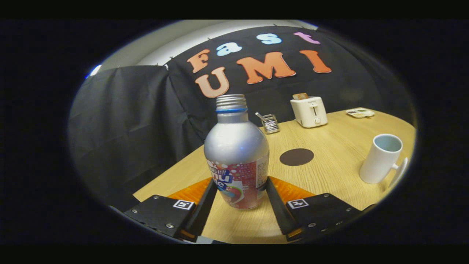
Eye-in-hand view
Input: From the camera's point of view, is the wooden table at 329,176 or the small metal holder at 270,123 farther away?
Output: small metal holder
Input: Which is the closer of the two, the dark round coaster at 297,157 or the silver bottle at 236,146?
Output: silver bottle
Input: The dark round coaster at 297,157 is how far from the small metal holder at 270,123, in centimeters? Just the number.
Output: 33.8
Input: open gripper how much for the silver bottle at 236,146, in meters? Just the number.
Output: 0.062
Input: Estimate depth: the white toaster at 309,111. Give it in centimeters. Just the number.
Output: 43.6
